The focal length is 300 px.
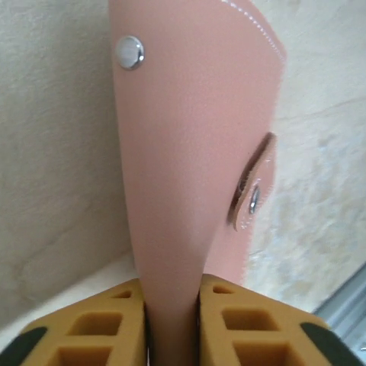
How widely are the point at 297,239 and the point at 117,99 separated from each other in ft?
0.514

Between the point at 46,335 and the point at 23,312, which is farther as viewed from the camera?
the point at 23,312

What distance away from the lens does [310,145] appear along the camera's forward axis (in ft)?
0.555

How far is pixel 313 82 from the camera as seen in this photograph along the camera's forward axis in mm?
156

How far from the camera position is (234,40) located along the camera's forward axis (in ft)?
0.236

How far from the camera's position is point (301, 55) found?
145mm

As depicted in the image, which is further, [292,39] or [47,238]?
[292,39]

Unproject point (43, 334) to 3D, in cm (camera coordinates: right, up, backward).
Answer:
(-2.9, -3.2, -6.0)

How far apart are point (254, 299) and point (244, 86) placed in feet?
0.181

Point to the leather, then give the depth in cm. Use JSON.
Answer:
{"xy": [193, 152], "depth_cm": 6.8}

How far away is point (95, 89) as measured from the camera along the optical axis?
0.089m

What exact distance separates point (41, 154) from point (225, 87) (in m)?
0.055

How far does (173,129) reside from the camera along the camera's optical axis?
6.4 centimetres

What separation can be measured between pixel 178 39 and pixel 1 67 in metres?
0.047

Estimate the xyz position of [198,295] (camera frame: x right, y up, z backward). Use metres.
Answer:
(0.004, -0.029, -0.078)

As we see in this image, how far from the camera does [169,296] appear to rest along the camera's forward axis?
2.80 inches

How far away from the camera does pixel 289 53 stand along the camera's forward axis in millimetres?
139
